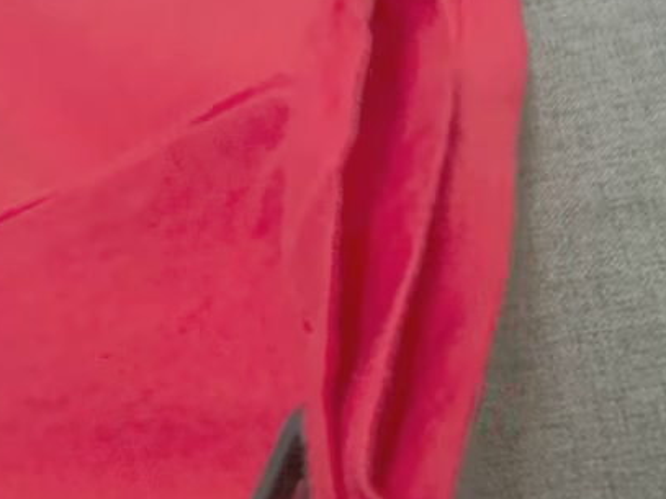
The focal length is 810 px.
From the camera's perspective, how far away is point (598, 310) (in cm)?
13.3

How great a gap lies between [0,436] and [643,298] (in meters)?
0.117

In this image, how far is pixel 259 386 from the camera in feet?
0.430

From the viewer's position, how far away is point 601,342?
0.428 feet

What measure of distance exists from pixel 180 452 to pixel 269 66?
3.36 inches

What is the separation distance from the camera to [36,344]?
146mm

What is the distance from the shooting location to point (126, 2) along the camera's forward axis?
0.692 ft

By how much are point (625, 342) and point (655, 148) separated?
0.039 metres

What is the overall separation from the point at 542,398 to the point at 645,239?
33mm

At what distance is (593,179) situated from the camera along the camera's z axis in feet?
0.483

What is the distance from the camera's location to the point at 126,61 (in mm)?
197

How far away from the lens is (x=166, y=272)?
14.4 centimetres

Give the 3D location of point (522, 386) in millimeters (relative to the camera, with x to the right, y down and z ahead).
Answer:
(32, 22, 130)

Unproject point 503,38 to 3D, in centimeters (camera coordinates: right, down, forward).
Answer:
(3.4, -4.1, 16.7)

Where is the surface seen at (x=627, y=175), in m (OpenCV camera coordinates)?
(0.052, -0.013, 0.146)

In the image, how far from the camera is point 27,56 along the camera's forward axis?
20.9 cm
